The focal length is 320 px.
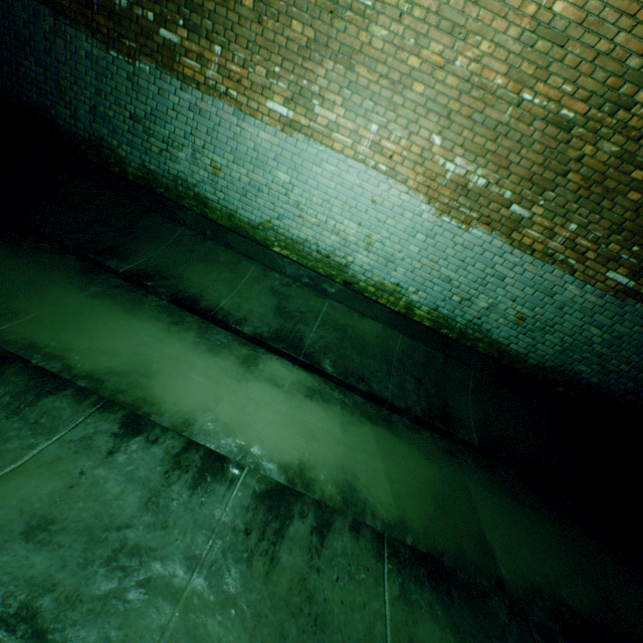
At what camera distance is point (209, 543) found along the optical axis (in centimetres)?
203

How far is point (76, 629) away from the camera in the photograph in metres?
1.34

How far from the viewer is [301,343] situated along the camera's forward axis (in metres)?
4.34

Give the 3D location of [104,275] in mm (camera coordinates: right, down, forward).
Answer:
(-2720, -574, 4039)

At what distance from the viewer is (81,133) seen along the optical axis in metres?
4.89

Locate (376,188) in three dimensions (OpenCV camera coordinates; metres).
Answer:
(0.75, -1.81, 4.38)

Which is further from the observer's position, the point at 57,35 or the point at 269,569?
the point at 57,35

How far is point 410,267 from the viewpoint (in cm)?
477

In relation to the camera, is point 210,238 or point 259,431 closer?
point 259,431

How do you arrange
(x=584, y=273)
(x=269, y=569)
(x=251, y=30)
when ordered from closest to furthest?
(x=269, y=569) → (x=251, y=30) → (x=584, y=273)

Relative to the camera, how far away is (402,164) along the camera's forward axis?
4176mm

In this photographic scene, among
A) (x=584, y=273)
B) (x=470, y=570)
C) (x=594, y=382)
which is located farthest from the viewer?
(x=594, y=382)

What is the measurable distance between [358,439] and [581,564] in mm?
2639

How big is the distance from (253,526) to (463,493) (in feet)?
7.95

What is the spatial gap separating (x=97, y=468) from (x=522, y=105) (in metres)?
5.16

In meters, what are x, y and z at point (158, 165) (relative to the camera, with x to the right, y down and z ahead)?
(-2.47, -2.36, 4.86)

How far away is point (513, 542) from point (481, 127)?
4.53 meters

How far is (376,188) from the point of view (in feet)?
14.4

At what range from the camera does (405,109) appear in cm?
387

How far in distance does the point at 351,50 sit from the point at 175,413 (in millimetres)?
4332

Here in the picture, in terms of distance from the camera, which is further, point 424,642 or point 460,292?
point 460,292

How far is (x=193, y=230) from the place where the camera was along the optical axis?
5.03m

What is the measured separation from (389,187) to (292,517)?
3976 millimetres
